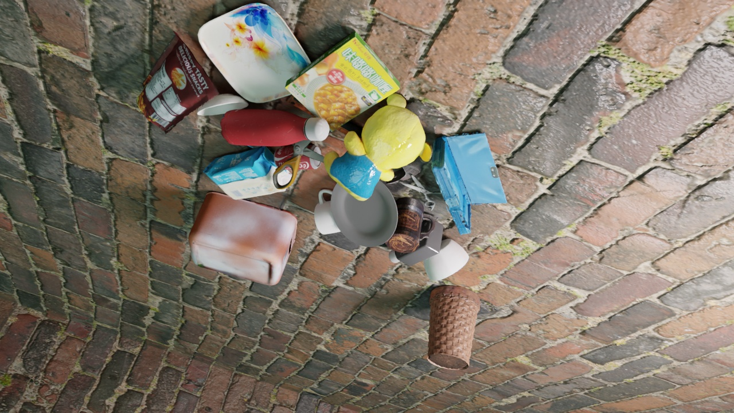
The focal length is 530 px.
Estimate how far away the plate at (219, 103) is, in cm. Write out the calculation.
Edges: (196, 113), (246, 100)
Actual span ≈ 10.4 cm
Apparent span = √((246 - 196)² + (113 - 100)²) = 52 px
Depth = focal length · actual span / apparent span = 530 · 10.4 / 52 = 106.0 cm
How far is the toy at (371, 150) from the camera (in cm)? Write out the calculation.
Edges: (334, 181), (419, 119)
Actual span ≈ 20.5 cm
Apparent span = √((419 - 334)² + (181 - 119)²) = 105 px
Depth = focal length · actual span / apparent span = 530 · 20.5 / 105 = 103.5 cm
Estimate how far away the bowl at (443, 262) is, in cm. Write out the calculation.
Edges: (429, 278), (461, 246)
Actual span ≈ 11.7 cm
Apparent span = √((461 - 429)² + (278 - 246)²) = 45 px
Depth = focal length · actual span / apparent span = 530 · 11.7 / 45 = 137.8 cm
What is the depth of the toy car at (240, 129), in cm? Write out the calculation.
Edges: (224, 114), (259, 146)
Actual span ≈ 10.3 cm
Apparent span = √((259 - 224)² + (146 - 114)²) = 47 px
Depth = focal length · actual span / apparent span = 530 · 10.3 / 47 = 116.1 cm
